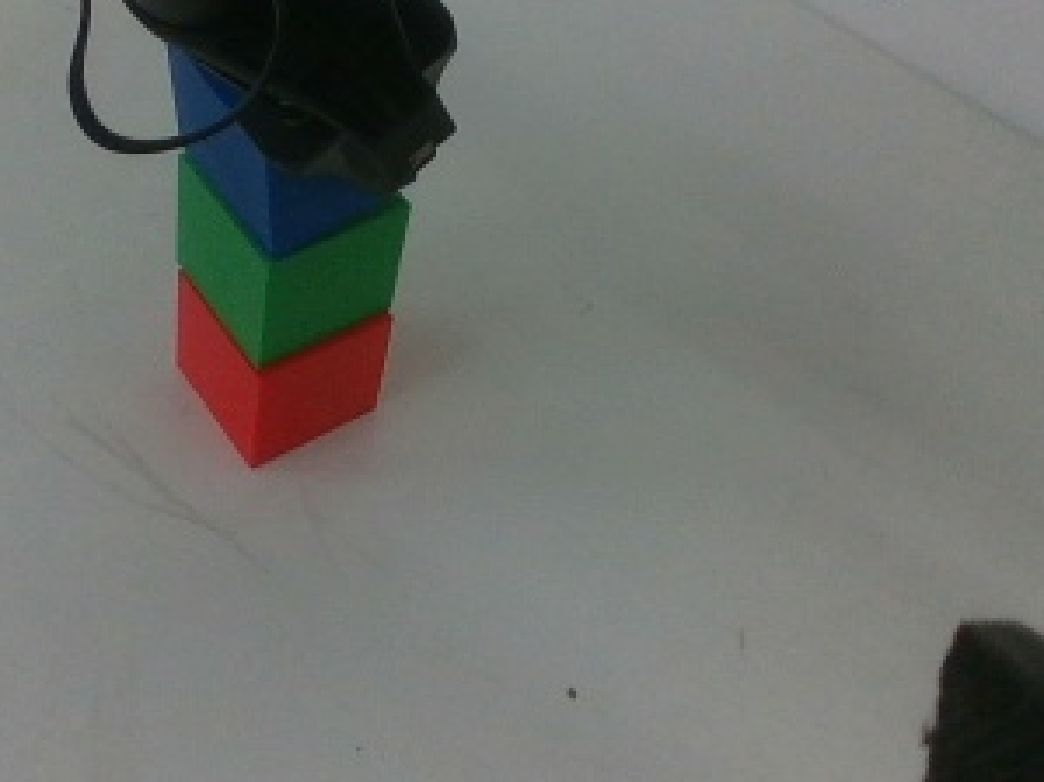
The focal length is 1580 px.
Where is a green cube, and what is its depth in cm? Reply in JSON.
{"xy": [302, 298], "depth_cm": 46.8}
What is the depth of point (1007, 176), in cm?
67.0
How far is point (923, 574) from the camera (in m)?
0.54
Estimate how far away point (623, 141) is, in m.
0.65
